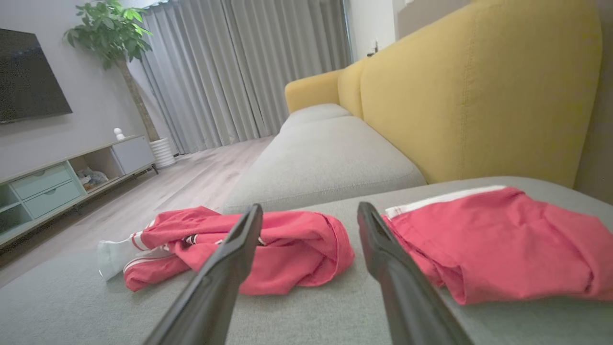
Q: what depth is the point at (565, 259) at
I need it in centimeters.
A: approximately 18.1 cm
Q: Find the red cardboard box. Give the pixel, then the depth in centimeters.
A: not in this picture
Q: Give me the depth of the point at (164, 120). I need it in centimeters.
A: approximately 360.2 cm
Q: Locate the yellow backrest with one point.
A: (478, 90)
